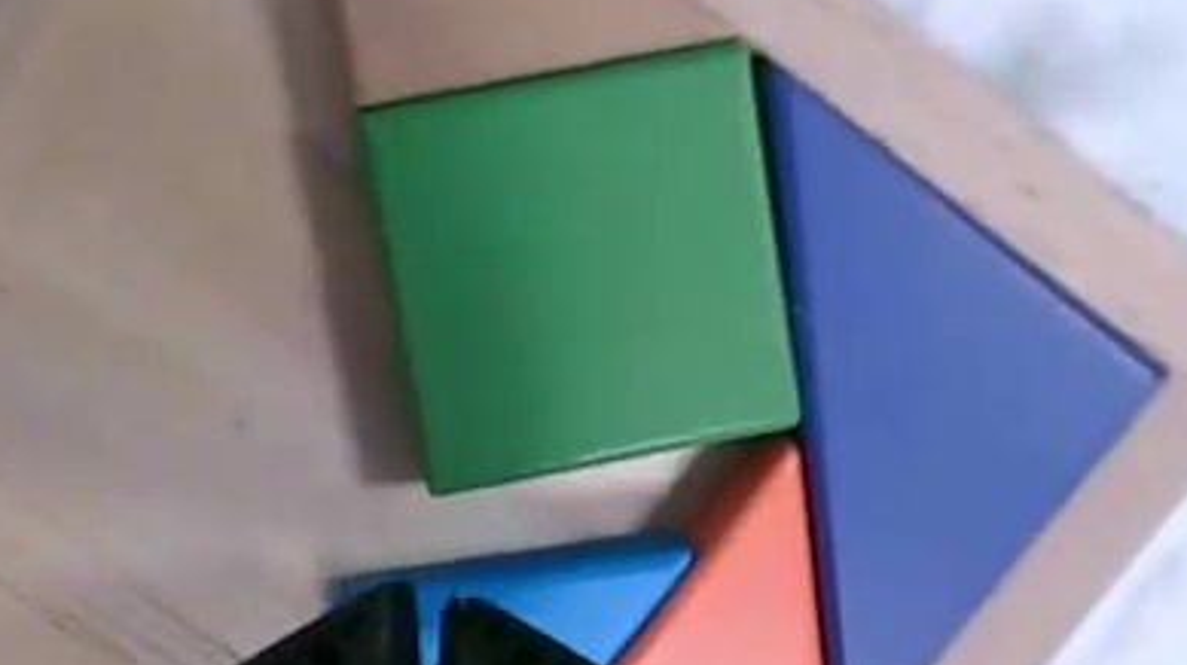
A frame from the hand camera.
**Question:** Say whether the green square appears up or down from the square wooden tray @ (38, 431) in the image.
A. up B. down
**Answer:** A. up

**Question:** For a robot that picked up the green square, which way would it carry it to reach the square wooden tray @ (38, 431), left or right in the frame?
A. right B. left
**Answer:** B. left

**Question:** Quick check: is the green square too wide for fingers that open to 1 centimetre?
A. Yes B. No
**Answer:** A. Yes

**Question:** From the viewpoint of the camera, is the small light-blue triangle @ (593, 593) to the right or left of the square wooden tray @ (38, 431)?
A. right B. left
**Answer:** A. right

